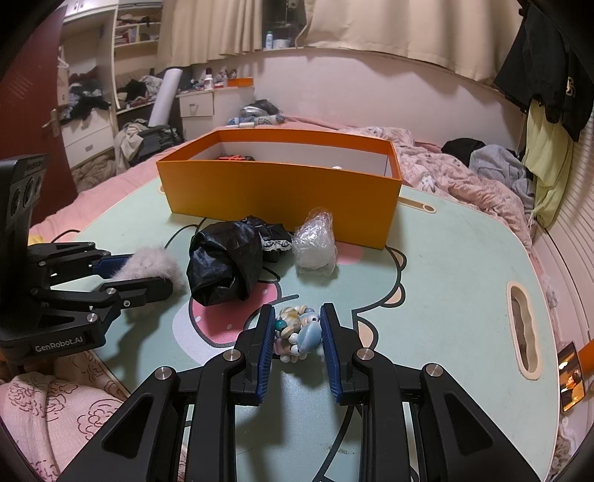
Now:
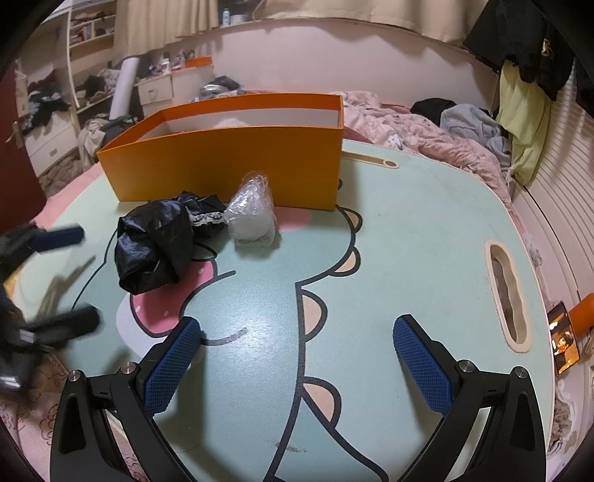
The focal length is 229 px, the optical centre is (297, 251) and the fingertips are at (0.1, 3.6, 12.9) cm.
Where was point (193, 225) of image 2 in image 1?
[263, 250]
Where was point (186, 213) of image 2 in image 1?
[259, 237]
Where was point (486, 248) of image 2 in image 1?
[507, 288]
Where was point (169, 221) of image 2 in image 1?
[245, 243]
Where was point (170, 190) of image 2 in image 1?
[230, 211]
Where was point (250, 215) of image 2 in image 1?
[319, 247]
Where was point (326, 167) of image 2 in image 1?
[383, 212]
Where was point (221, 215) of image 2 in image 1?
[288, 244]
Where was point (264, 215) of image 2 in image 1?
[329, 249]
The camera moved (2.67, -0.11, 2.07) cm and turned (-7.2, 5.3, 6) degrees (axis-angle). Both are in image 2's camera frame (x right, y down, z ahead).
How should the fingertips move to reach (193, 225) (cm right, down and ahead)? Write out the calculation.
In image 1: (263, 250)
Lens distortion: too large to triangulate
Depth ≈ 13.6 cm
Right of the camera ≈ -6.7 cm
Down from the camera ≈ -1.7 cm
From the fingertips = (right, down, depth) − fingertips = (-6.7, -1.7, 13.6) − (0.1, 3.6, 12.9) = (-6.8, -5.3, 0.7) cm
Between the fingers? no
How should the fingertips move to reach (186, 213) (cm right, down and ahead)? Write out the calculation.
In image 1: (259, 237)
Lens distortion: too large to triangulate
Depth ≈ 13.0 cm
Right of the camera ≈ -6.9 cm
Down from the camera ≈ -2.4 cm
From the fingertips = (right, down, depth) − fingertips = (-6.9, -2.4, 13.0) − (0.1, 3.6, 12.9) = (-7.0, -6.0, 0.1) cm
Between the fingers? no
